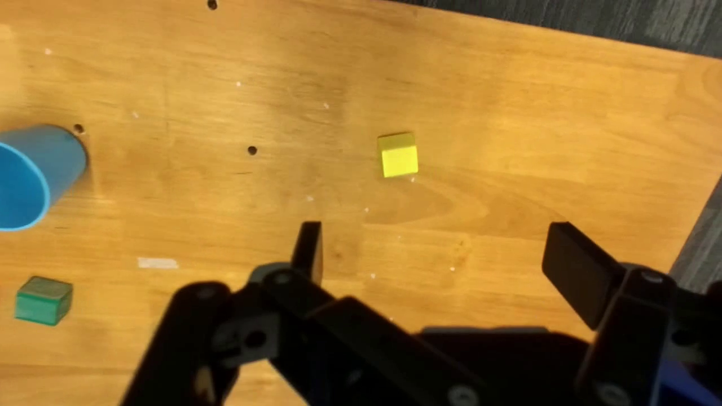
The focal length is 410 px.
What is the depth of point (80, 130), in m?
0.380
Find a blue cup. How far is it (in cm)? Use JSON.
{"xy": [62, 155], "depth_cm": 34.5}
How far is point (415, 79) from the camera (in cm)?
38.4
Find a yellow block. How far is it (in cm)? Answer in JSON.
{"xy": [399, 157], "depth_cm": 39.2}
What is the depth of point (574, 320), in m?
0.504
